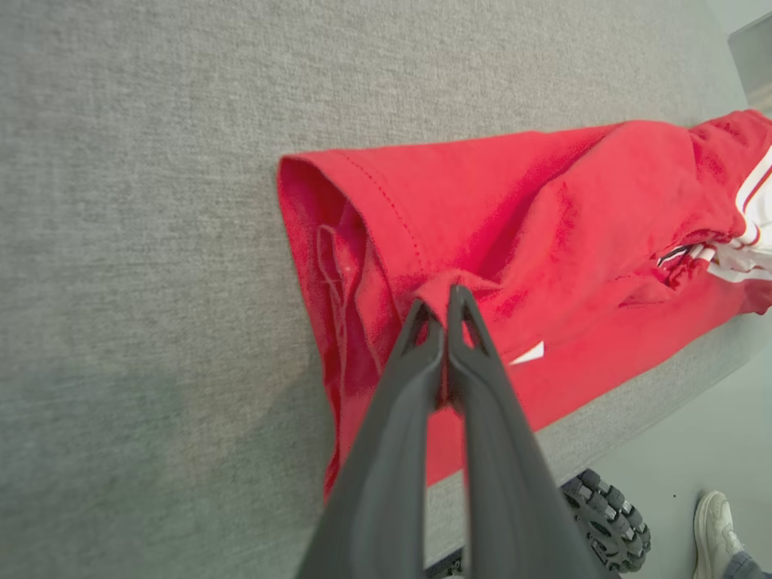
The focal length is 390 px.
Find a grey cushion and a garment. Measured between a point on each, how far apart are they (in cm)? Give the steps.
Grey cushion: pixel (125, 429), depth ≈ 10.2 cm
Garment: pixel (622, 232), depth ≈ 17.5 cm
Gap in the image plane ≈ 18.0 cm
Depth gap = 17.5 - 10.2 = 7.3 cm
Straight-line distance = √(gap in the image plane² + depth gap²) = √(18.0² + 7.3²) = 19.4 cm
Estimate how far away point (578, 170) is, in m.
0.174
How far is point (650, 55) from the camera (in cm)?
30.6
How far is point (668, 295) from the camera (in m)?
0.229
